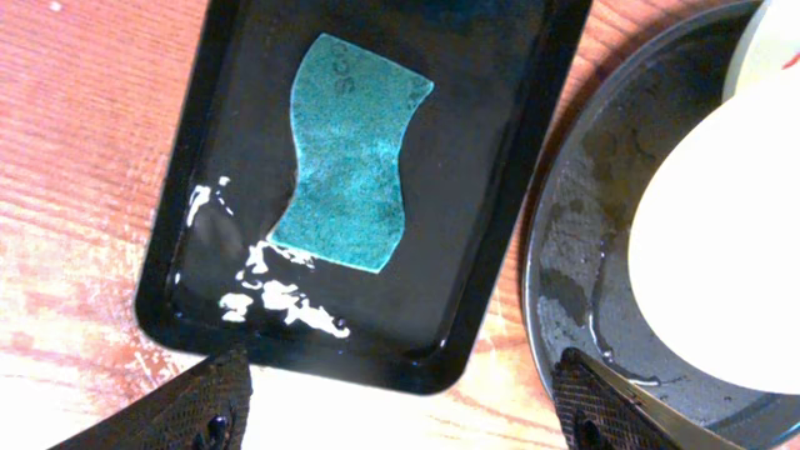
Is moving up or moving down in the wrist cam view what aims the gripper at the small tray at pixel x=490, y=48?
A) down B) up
B
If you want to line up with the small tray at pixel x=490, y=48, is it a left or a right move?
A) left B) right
B
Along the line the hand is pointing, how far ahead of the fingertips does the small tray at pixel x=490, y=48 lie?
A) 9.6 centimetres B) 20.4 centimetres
B
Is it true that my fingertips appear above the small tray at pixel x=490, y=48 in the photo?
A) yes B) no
B
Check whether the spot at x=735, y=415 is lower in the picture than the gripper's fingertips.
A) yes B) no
A
